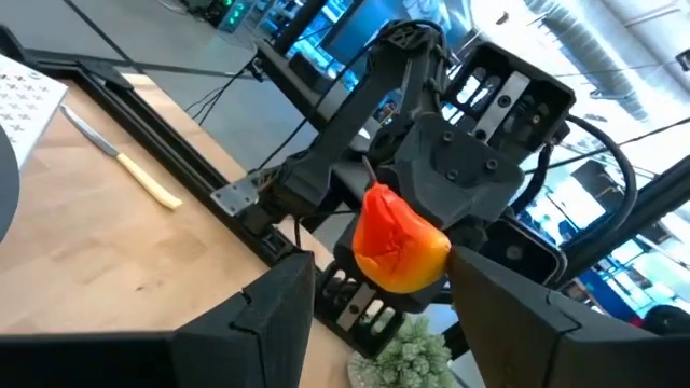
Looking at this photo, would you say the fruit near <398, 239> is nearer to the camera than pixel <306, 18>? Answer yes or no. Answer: yes
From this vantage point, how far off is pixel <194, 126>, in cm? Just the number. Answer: 70.8
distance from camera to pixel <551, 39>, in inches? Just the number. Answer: 155.5
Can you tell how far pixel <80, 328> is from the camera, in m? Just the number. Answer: 0.316
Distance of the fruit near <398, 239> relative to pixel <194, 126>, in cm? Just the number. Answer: 70.1
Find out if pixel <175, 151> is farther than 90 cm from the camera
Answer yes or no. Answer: no
